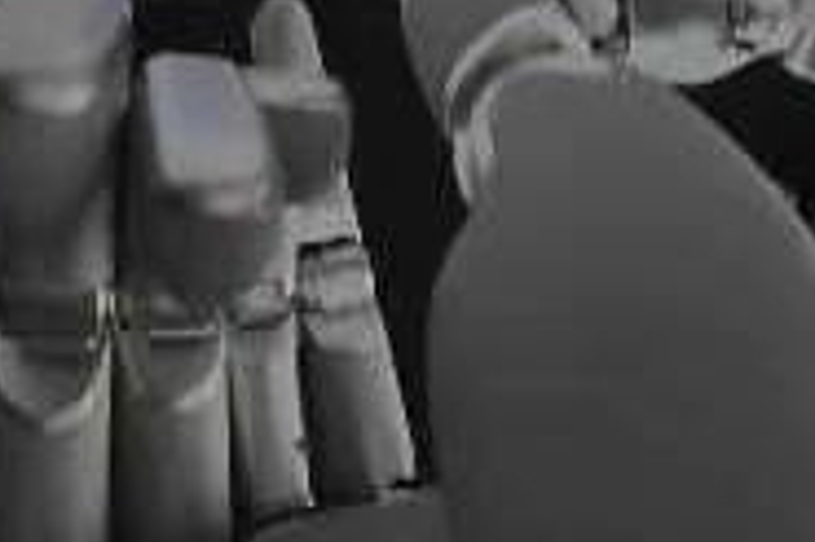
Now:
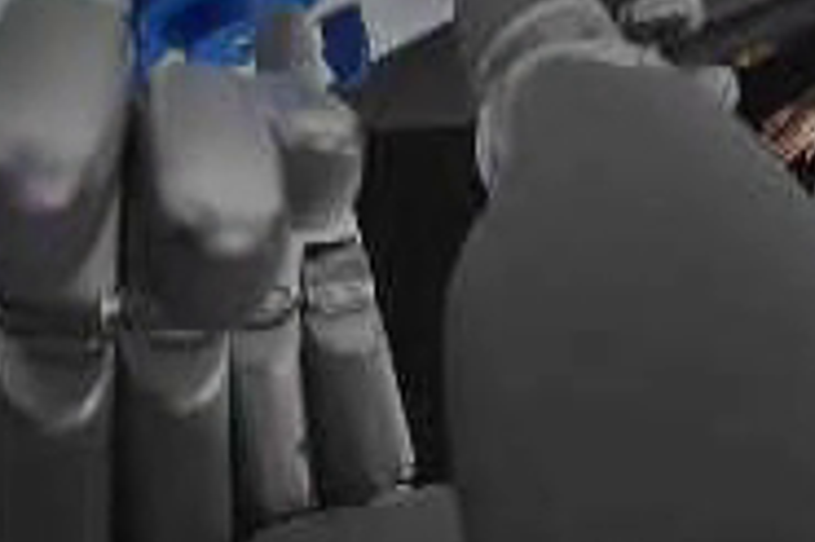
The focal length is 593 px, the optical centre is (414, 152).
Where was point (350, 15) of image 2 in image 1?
out of view
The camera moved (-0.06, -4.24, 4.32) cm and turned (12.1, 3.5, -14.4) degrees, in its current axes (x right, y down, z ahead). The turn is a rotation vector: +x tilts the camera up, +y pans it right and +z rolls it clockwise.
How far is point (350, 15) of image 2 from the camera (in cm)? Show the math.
Same point in image 1: out of view, so can't triangulate
Estimated depth ≈ 24.0 cm
